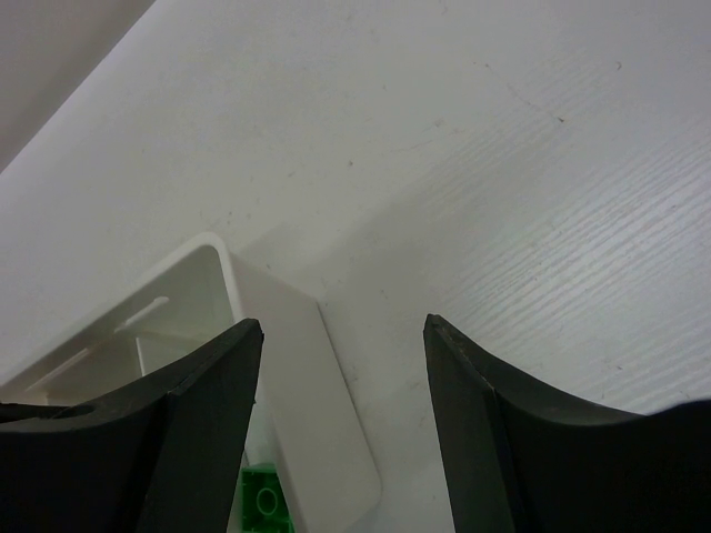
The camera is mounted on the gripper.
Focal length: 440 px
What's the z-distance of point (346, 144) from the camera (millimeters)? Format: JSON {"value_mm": 289}
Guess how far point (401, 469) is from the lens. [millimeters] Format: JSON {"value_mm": 225}
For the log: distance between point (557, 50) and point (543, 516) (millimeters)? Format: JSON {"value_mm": 249}
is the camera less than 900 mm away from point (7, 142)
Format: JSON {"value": true}
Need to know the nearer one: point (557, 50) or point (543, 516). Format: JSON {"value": "point (543, 516)"}
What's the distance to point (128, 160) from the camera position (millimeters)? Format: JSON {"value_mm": 403}
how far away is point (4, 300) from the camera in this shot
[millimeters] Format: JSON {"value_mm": 448}
